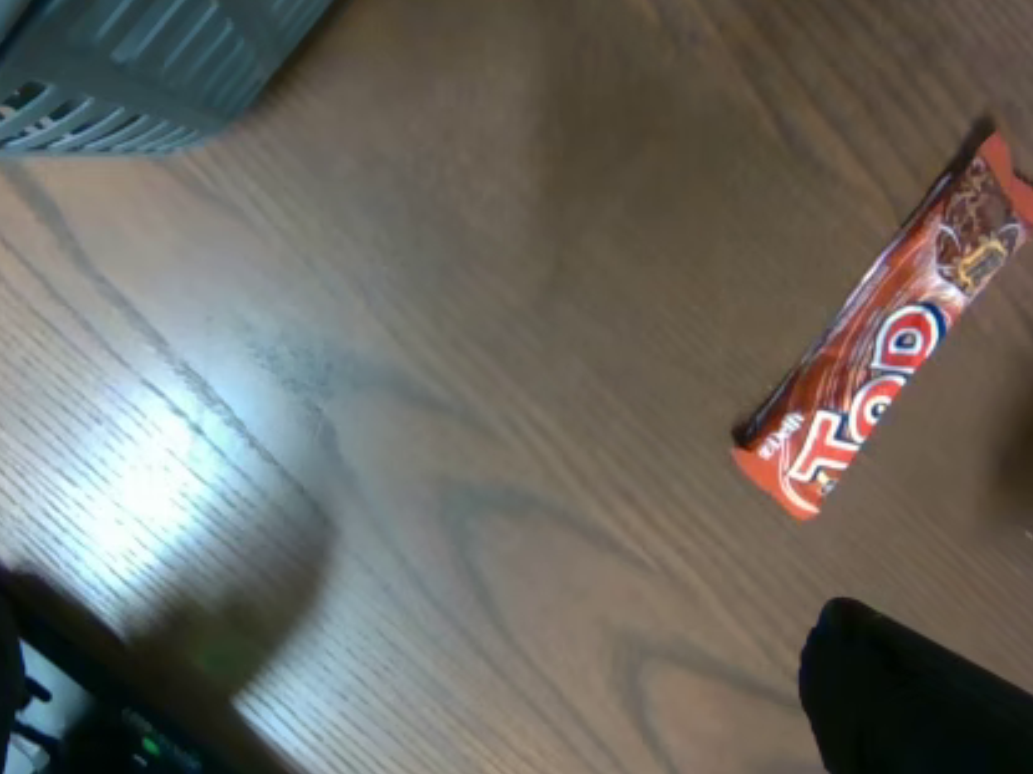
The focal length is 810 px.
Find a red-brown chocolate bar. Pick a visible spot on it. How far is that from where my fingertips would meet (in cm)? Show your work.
Where the fingertips would meet: at (402, 643), depth ≈ 9.5 cm
Red-brown chocolate bar: at (976, 217), depth ≈ 35.2 cm
Ahead = object depth - fingertip depth = 35.2 - 9.5 = 25.7 cm
Right of the fingertips ≈ 25.0 cm
Down from the fingertips ≈ -9.5 cm
Total distance = √(ahead² + right² + down²) = √(25.7² + 25.0² + (-9.5)²) = 37.1 cm
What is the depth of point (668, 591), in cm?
38.4
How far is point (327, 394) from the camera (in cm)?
37.4
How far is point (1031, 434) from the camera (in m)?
0.373
